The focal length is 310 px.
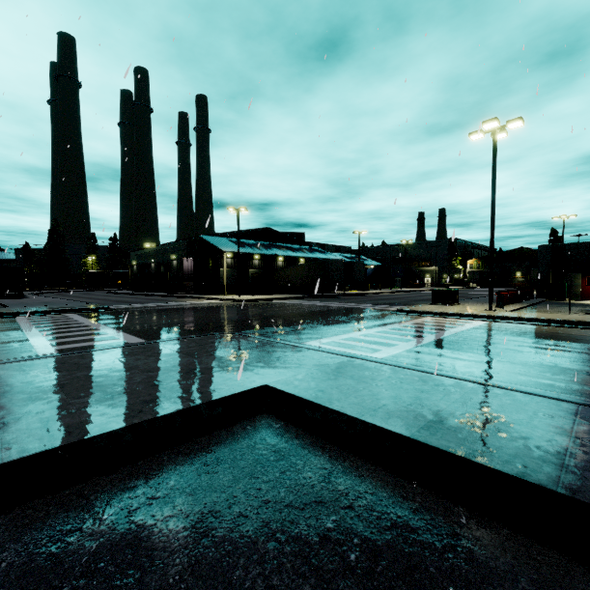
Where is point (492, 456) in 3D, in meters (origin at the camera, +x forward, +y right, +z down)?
(3.05, 1.94, 1.59)

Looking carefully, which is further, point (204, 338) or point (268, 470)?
point (204, 338)

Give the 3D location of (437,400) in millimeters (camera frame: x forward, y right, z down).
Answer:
(4475, 2057, 1524)

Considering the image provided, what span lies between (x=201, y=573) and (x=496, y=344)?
10.2 meters

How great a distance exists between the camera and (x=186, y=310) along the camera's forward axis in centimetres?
2164

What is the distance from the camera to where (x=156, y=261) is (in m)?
52.1

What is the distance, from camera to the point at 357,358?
6.86m

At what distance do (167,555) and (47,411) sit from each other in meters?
2.87

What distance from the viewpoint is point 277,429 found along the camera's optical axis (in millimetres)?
4572

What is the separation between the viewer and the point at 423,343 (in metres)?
9.87

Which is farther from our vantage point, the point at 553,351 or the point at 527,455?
the point at 553,351

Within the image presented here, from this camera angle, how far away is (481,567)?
7.76 ft

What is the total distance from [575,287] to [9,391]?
3700 cm

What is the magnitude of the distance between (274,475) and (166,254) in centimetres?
5106

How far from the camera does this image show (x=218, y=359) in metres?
6.83

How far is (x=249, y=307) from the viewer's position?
2377cm

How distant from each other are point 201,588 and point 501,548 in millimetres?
2384

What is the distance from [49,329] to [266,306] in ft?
46.6

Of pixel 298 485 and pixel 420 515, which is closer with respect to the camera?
pixel 420 515

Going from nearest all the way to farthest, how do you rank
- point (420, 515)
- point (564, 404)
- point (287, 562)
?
point (287, 562), point (420, 515), point (564, 404)

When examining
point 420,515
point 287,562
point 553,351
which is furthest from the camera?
point 553,351

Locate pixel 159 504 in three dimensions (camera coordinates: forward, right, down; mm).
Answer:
(3016, -1339, 2075)

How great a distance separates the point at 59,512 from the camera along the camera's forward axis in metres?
2.91
